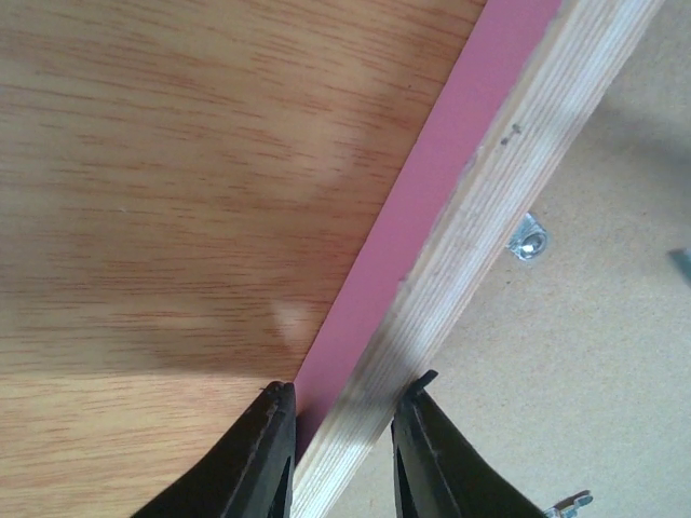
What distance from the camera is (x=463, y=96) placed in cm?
7.2

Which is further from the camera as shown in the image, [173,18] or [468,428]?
[468,428]

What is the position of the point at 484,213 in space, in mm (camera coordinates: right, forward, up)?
(24, 72, 7)

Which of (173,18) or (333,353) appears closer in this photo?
(173,18)

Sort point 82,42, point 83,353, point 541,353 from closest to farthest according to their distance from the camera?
point 82,42 < point 83,353 < point 541,353

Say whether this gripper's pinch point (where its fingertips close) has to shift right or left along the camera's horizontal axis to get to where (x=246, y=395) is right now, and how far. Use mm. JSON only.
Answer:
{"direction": "left", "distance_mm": 24}

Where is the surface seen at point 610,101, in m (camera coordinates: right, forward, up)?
(0.056, 0.087, 0.032)

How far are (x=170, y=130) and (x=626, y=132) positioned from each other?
9.4 centimetres

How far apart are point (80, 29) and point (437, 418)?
8.3 cm

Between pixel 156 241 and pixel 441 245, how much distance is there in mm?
52

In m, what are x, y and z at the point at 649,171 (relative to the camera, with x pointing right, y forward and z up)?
(0.073, 0.099, 0.020)

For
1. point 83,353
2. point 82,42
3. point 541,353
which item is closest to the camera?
point 82,42

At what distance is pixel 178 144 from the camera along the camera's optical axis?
0.072m

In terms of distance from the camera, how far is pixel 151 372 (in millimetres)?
94

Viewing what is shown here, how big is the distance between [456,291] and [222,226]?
0.046 m

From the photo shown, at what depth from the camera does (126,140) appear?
0.228 feet

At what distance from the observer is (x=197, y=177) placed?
7.5cm

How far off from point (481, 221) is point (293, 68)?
0.041m

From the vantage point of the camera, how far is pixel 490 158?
6.7cm

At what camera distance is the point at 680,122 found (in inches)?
3.70

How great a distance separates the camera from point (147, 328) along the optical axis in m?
0.088

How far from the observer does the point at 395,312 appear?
7.6cm

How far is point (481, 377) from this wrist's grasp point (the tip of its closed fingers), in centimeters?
4.7

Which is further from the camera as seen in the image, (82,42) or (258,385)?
(258,385)

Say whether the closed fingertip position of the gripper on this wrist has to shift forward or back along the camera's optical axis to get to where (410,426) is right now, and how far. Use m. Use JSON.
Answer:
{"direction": "back", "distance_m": 0.023}

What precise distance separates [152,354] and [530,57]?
0.091 metres

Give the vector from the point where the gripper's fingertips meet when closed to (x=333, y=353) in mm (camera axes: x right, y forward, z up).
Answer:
(-3, -5, 13)
